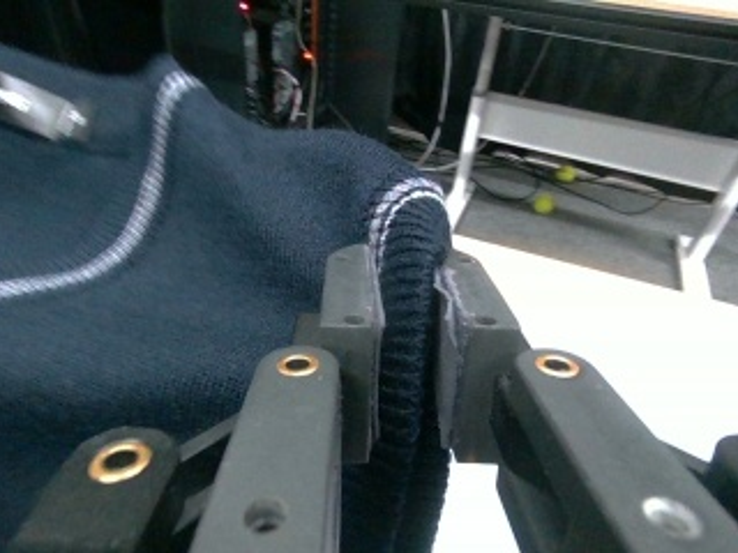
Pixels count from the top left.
> How much extra distance from the camera does point (586, 40) have compared with point (404, 254) (feet)?
4.4
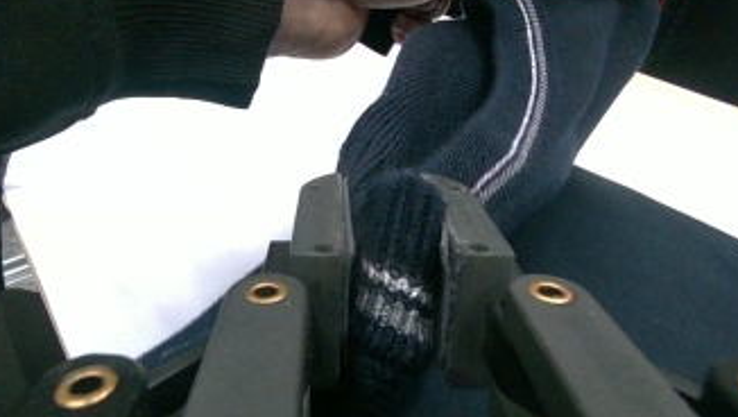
> How much extra distance from the camera does point (191, 53) have compared with point (401, 366) (feet)?
0.2
